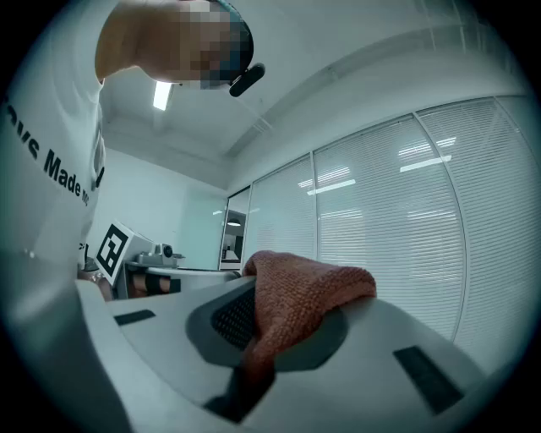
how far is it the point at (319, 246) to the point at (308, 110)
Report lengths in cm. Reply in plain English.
Measured point to point, the point at (319, 246) and the point at (308, 110) are 173.7cm apart.

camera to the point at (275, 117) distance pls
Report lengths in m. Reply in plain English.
The depth of the point at (275, 117) is 1.865m.

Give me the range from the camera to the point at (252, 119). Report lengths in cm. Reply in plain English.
Looking through the camera, the point at (252, 119) is about 182.3cm away.

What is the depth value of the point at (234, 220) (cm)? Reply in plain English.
The depth of the point at (234, 220) is 257.8cm.

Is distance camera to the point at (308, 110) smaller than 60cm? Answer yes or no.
no

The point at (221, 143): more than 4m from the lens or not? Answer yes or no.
no

